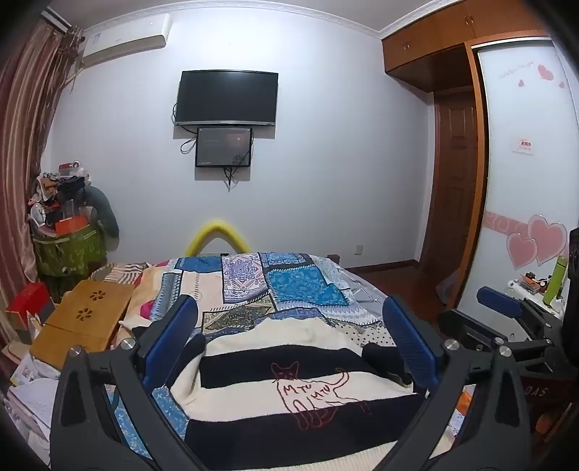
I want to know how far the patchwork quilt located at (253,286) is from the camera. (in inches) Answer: The depth is 32.6 inches.
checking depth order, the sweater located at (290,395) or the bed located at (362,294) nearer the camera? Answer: The sweater is closer to the camera.
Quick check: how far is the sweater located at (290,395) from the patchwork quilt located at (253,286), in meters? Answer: I'd say 0.553 meters.
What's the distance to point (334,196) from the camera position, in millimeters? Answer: That's 1876 millimeters.
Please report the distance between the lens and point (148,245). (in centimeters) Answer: I'd estimate 153.2 centimeters.
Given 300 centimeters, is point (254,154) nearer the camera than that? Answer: yes
